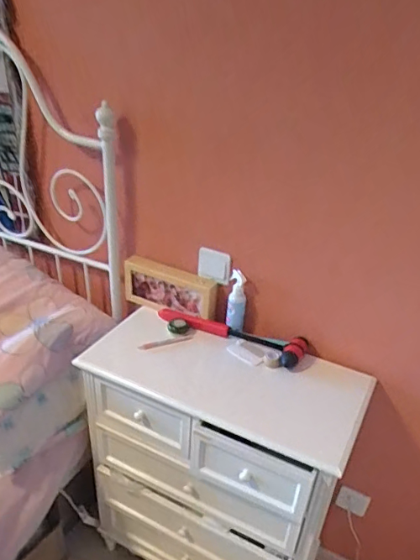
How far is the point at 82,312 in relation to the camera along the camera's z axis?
4.423 ft

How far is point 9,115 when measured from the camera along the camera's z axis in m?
1.348

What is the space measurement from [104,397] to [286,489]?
1.583ft

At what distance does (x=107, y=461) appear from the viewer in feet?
4.142

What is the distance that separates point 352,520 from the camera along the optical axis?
134.9 centimetres

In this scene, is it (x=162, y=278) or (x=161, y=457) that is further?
(x=162, y=278)

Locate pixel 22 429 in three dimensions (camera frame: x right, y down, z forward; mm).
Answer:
(-444, 354, 1127)

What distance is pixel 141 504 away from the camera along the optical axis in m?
1.258

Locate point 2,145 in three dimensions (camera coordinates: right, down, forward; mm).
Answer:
(-615, -394, 1499)

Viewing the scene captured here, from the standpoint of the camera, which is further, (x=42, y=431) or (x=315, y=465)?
(x=42, y=431)

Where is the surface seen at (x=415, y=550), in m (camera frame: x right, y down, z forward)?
(0.590, 0.776, 1.320)

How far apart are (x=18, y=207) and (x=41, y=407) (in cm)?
60.9

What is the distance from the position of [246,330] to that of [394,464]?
0.547 meters

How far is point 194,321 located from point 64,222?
0.490 m

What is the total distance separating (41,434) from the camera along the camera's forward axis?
1206mm

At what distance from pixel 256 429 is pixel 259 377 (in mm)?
155

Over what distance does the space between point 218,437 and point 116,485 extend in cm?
45.9

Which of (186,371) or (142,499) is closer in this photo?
(186,371)

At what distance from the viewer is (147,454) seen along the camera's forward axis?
3.864 ft

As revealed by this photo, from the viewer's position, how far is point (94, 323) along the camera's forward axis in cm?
133.6

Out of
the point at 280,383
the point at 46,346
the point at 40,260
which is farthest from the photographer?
the point at 40,260

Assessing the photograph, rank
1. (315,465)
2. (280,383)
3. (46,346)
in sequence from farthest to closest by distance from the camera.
(46,346), (280,383), (315,465)

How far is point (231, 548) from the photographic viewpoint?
116.1 centimetres
